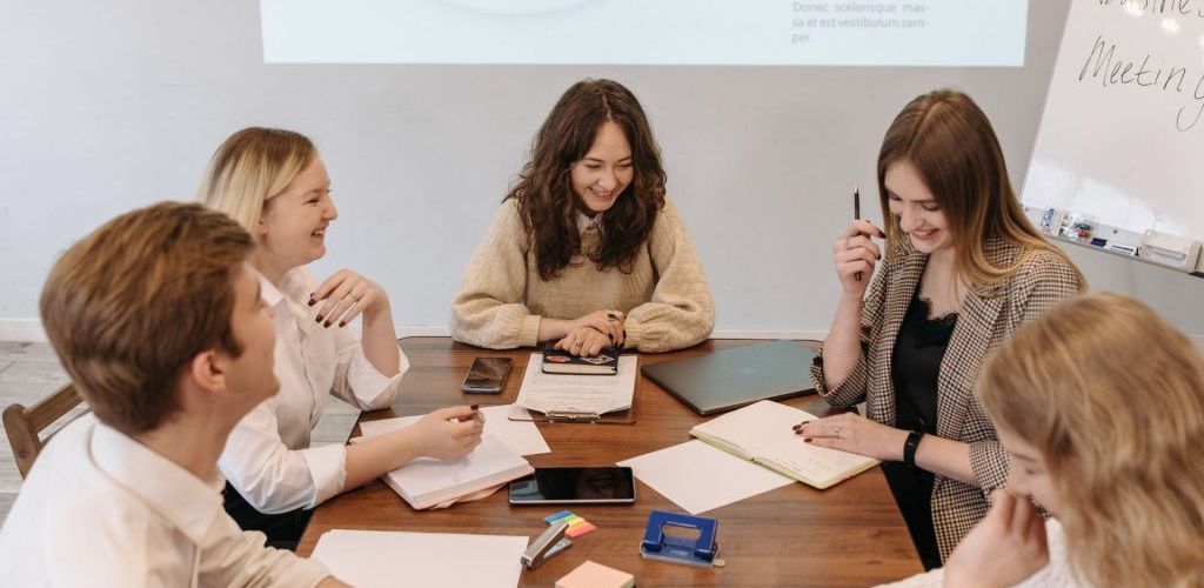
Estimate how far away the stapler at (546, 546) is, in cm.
130.2
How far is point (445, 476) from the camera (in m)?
1.495
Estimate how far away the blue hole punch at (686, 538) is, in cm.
129.9
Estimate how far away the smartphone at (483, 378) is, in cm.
190.4
